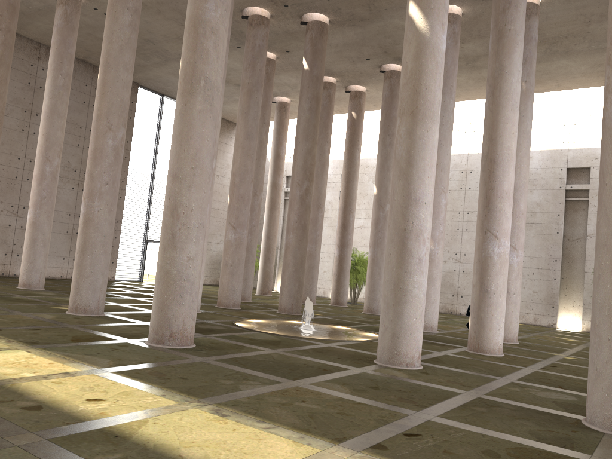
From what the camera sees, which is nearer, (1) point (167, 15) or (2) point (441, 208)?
(2) point (441, 208)

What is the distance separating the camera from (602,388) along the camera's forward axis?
6.39m

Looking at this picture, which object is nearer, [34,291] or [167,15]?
[34,291]

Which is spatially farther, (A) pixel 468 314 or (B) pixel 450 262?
(B) pixel 450 262

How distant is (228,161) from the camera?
111 ft

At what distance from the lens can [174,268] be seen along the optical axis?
9.26m

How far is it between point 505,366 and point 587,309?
14942 mm

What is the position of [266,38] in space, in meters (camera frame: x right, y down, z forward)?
(-1.41, -6.76, 18.77)

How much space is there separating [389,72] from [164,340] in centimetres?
1695

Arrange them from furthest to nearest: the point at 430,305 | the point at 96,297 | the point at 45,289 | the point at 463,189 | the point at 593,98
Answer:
the point at 463,189 > the point at 593,98 > the point at 45,289 > the point at 430,305 > the point at 96,297

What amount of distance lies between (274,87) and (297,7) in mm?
8556

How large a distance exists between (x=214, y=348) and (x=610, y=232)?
6558 millimetres

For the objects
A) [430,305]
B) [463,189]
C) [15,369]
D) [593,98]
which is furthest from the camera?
[463,189]

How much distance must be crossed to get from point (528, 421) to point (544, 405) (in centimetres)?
118

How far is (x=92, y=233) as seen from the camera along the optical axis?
12484 millimetres

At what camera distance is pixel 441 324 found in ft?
64.7

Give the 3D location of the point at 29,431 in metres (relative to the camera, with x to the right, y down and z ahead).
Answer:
(-2.33, 1.70, 4.46)

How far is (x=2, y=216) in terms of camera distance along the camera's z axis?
2275cm

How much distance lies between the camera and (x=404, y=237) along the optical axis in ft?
31.3

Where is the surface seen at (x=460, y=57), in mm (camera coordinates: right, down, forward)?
(6119, -6829, 20991)

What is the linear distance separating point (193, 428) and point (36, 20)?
858 inches

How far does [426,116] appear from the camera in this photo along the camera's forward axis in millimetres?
9695

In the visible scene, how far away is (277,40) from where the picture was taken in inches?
830
